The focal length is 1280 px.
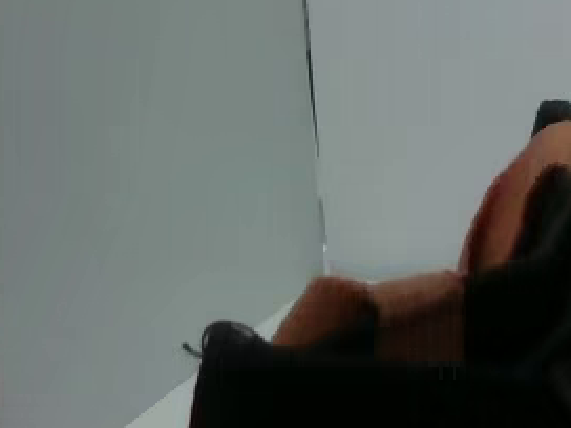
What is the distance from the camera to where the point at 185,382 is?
758mm

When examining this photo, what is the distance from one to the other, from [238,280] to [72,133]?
21.4 centimetres

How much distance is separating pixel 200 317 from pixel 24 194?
20.0cm

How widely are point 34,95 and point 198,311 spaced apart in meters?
0.212

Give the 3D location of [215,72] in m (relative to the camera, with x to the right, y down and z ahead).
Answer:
(-0.043, -0.087, 0.786)

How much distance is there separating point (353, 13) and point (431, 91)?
0.251 ft

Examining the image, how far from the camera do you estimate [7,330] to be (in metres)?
0.597

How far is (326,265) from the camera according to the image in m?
0.961

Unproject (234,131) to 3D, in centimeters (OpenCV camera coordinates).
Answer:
(-3.2, -5.3, 81.3)

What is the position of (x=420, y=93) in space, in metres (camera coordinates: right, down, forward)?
(0.093, -0.084, 0.903)

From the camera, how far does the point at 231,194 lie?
81.2 centimetres

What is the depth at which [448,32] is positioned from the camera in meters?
0.886

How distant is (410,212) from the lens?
925mm

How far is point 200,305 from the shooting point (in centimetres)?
77.6

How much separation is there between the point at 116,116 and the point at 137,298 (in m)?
0.104

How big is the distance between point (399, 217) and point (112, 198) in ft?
0.997

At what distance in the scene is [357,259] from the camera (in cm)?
94.6

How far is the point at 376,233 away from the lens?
937 mm
